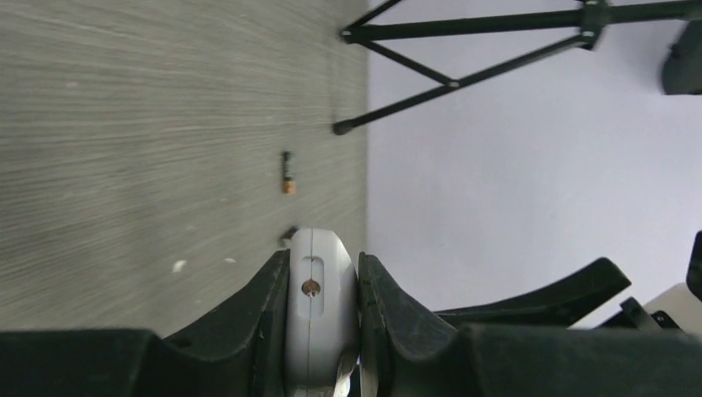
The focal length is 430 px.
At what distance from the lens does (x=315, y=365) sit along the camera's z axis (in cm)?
10.4

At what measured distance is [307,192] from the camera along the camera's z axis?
0.503 metres

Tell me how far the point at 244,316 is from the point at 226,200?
265mm

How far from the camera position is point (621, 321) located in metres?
0.257

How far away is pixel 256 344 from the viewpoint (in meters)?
0.075

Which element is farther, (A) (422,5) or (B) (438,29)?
(A) (422,5)

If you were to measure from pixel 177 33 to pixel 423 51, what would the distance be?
21.02 inches

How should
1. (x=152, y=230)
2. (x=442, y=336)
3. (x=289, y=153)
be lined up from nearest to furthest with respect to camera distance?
1. (x=442, y=336)
2. (x=152, y=230)
3. (x=289, y=153)

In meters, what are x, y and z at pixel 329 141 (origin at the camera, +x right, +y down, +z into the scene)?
(-0.029, -0.074, 0.567)

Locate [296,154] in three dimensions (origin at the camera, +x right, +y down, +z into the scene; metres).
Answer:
(-0.060, -0.047, 0.468)

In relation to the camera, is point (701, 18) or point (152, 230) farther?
point (701, 18)

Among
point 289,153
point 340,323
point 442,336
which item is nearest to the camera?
point 442,336

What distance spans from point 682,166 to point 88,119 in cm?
78.1

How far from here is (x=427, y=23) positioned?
1.787 ft

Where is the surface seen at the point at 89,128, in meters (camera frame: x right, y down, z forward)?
(-0.134, -0.036, 0.214)

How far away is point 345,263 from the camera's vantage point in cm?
12.4

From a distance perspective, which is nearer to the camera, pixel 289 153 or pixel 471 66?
pixel 289 153

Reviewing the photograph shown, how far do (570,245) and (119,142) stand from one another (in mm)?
709

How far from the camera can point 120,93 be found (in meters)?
0.232

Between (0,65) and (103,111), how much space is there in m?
0.054

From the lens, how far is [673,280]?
70.2 cm

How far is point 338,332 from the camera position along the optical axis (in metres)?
0.108

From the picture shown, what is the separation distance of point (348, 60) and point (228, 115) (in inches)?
13.36
